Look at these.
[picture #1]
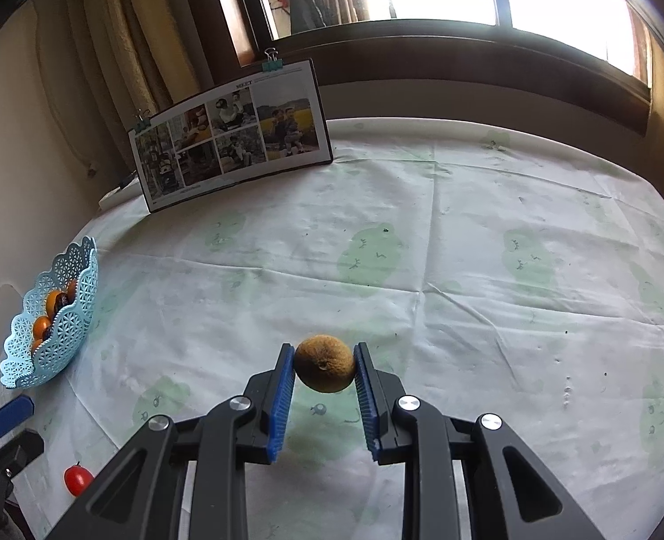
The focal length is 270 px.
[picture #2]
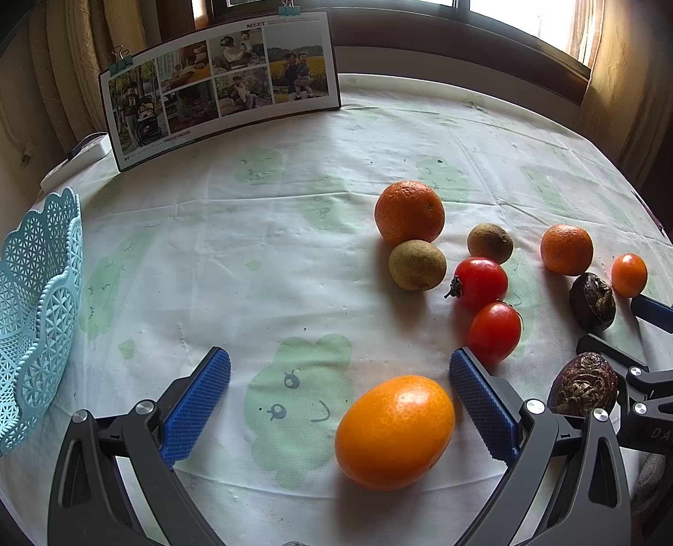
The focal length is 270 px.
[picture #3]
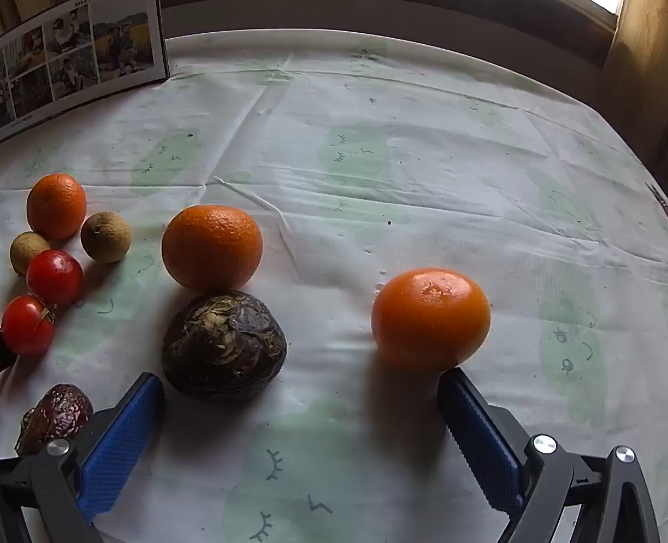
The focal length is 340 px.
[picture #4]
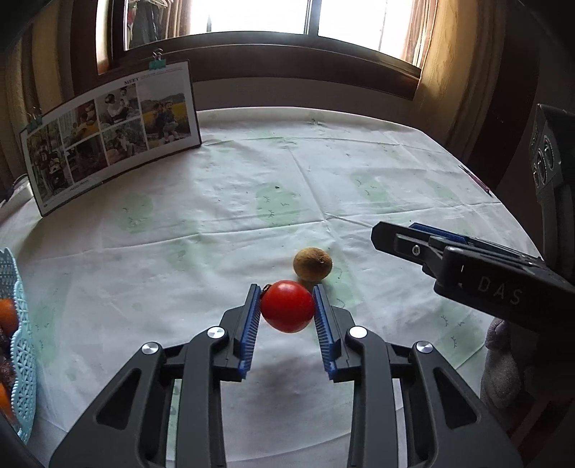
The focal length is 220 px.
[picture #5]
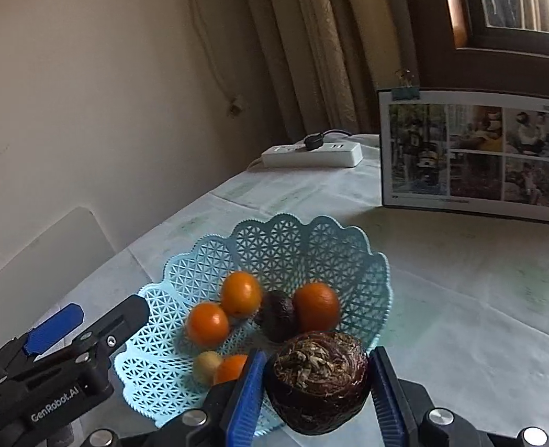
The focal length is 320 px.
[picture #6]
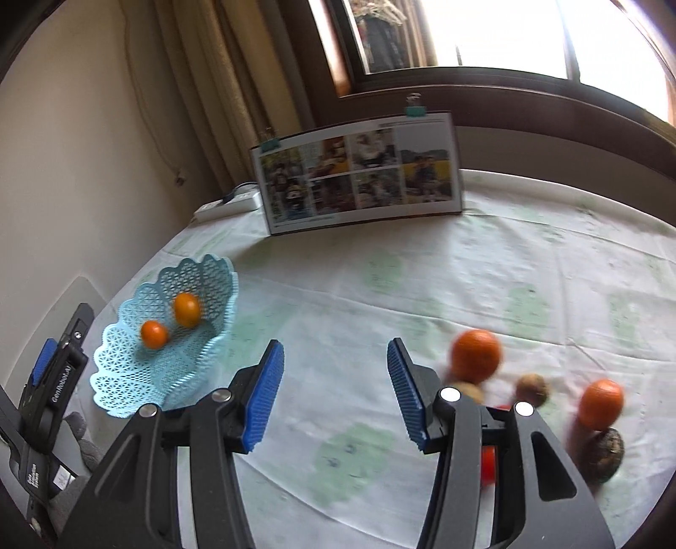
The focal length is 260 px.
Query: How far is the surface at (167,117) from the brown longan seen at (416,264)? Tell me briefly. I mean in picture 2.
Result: I get 31.4cm.
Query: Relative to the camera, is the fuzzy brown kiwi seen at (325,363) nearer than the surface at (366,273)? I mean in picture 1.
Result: yes
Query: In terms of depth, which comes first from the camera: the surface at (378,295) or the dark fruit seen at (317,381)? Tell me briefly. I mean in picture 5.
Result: the dark fruit seen at (317,381)
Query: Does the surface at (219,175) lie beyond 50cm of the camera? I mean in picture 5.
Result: yes
